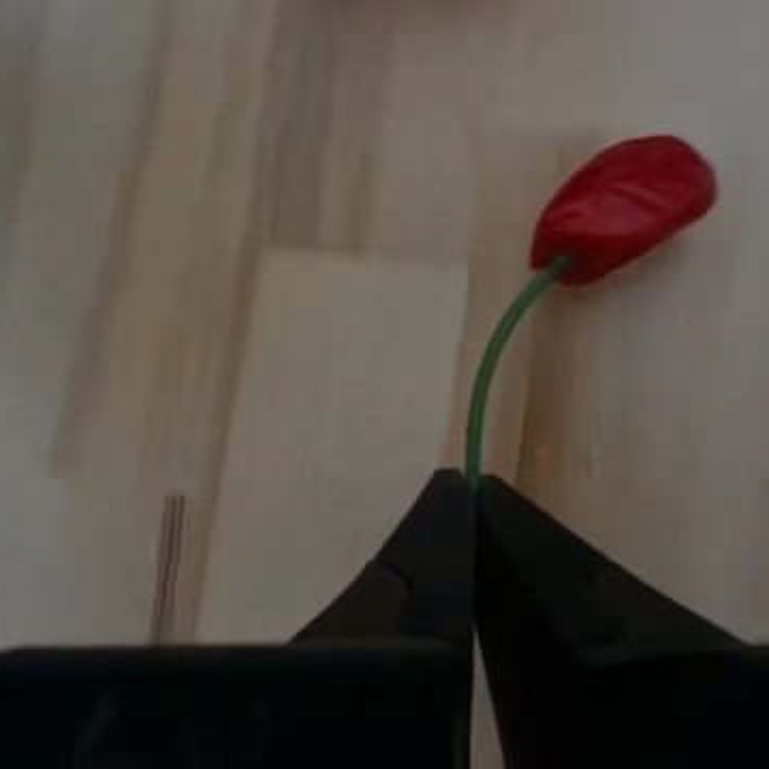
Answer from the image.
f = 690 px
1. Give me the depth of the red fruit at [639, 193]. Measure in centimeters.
11.2 centimeters from the camera.
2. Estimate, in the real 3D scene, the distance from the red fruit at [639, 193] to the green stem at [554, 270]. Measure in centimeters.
The distance is about 1.8 centimeters.
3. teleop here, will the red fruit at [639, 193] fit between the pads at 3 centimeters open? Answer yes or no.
yes
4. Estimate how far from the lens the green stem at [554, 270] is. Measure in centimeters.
Close to 12.0 centimeters.
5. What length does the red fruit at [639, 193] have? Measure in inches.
Around 1.2 inches long.
